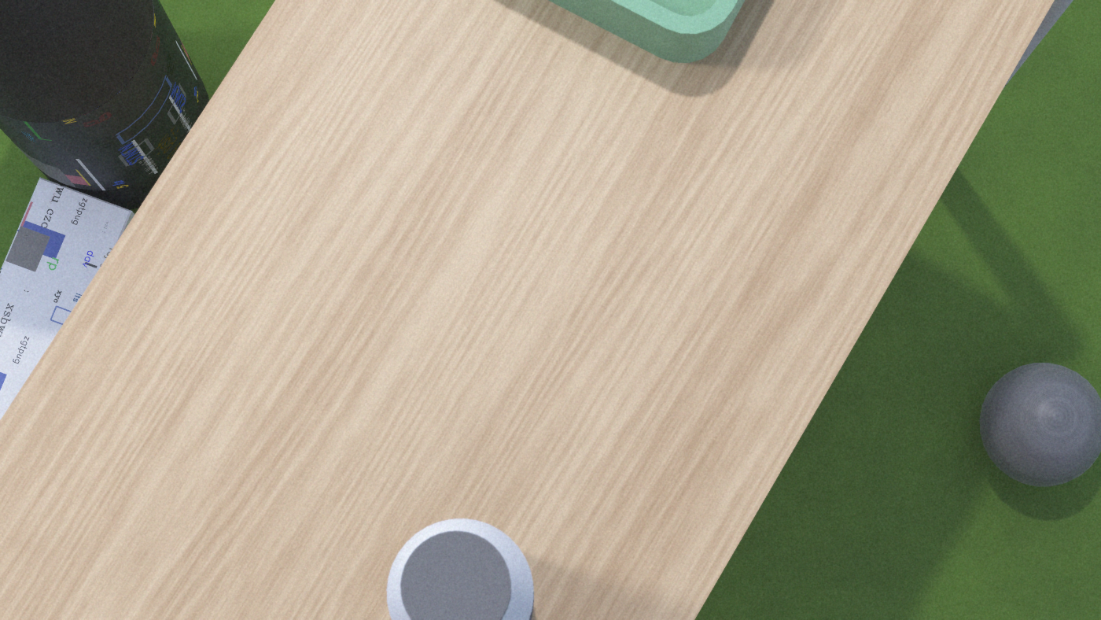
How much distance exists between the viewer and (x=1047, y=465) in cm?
91.4

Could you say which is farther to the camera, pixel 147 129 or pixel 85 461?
pixel 147 129

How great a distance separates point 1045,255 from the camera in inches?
38.59

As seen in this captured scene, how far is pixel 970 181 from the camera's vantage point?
0.986 m

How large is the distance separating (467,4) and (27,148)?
0.264 meters

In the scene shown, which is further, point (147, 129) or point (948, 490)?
point (948, 490)

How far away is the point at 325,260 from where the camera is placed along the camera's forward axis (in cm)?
69.4

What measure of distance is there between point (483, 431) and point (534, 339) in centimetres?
3.6

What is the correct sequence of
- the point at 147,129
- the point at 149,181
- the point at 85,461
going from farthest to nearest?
the point at 149,181 → the point at 147,129 → the point at 85,461

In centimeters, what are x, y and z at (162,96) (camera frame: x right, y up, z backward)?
(-16.7, 9.2, -87.9)

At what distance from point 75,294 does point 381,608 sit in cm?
32.3

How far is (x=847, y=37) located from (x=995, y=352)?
0.305 metres

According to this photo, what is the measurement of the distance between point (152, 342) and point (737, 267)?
19.9cm

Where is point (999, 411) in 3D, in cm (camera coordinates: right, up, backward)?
(20.2, -4.6, -92.2)

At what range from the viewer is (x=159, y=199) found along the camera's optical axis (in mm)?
697

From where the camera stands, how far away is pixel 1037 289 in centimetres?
97.7

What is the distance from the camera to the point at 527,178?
69.9 centimetres

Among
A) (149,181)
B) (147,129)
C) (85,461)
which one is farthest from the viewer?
(149,181)

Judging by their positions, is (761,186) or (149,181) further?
(149,181)

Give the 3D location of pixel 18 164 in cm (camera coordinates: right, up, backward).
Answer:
(-25.6, 7.0, -98.3)

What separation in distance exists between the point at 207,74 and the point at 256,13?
0.039 m

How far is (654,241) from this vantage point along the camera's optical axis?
2.283 ft

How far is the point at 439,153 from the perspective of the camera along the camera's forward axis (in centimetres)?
70.1
